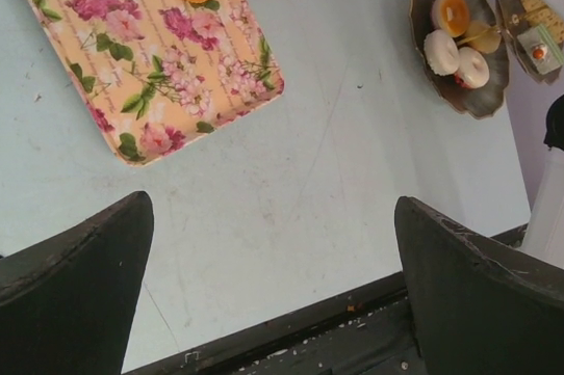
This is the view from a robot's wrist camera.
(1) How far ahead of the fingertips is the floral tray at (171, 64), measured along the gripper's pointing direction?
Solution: 0.277 metres
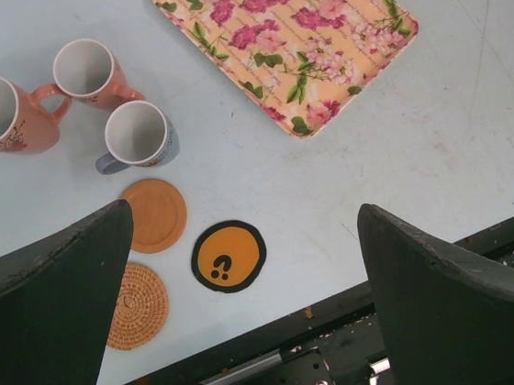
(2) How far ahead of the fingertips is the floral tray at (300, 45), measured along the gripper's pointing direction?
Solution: 0.355 metres
